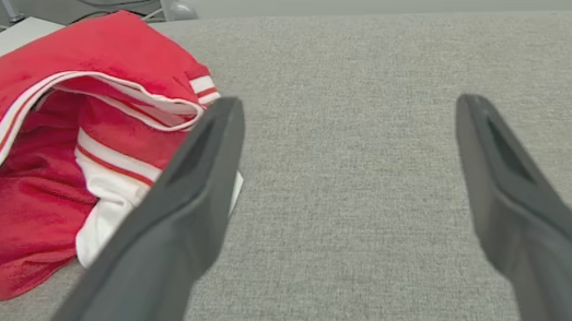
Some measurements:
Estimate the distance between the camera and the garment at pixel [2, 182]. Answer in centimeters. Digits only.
27.5
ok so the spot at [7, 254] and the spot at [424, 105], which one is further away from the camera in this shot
spot at [424, 105]
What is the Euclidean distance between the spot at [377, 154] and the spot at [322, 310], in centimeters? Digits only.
10.2
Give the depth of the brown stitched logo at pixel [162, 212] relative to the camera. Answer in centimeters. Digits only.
Not in frame
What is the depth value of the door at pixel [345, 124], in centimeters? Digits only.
Not in view
